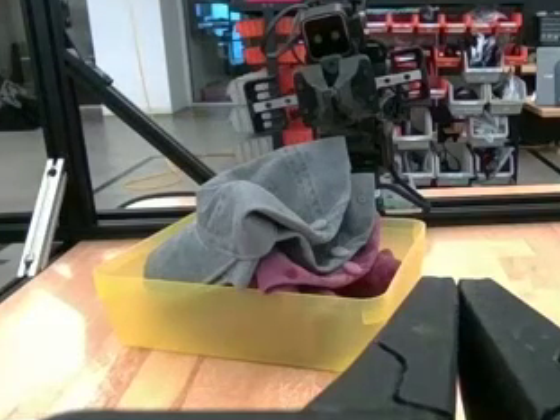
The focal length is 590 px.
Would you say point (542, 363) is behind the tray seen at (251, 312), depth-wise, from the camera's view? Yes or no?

No

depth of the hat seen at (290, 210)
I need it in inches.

It's 19.2 inches away.

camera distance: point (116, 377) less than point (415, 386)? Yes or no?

No

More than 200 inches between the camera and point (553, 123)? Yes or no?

No

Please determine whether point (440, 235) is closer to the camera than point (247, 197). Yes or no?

No

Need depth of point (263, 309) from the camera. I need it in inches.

That's 17.8 inches.

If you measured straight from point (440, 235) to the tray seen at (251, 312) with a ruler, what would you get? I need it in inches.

I'd say 13.6 inches.

